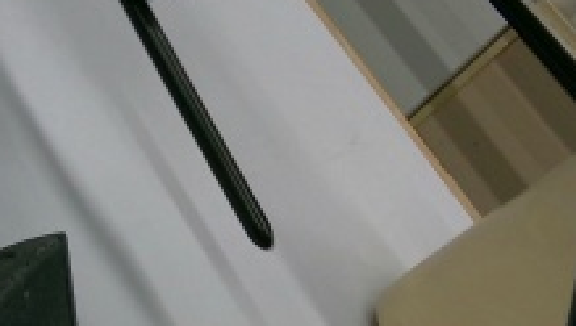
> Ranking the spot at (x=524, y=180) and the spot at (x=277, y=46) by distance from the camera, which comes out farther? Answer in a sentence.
As for the spot at (x=524, y=180) and the spot at (x=277, y=46), the farther away is the spot at (x=524, y=180).
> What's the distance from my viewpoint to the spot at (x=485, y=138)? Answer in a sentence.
Looking through the camera, the spot at (x=485, y=138) is about 1.44 m away.
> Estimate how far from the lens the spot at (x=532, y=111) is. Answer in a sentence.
The spot at (x=532, y=111) appears at a camera distance of 1.37 m.
